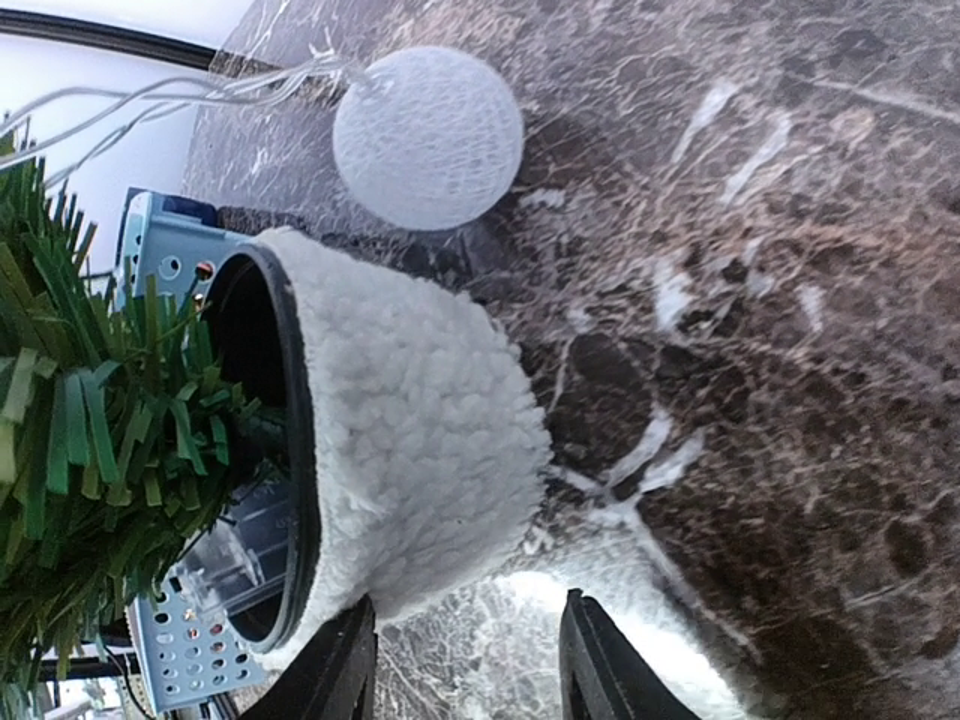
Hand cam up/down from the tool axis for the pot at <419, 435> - Up.
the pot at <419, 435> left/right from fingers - Left: 0.9 cm.
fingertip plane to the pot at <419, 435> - 1.9 cm.
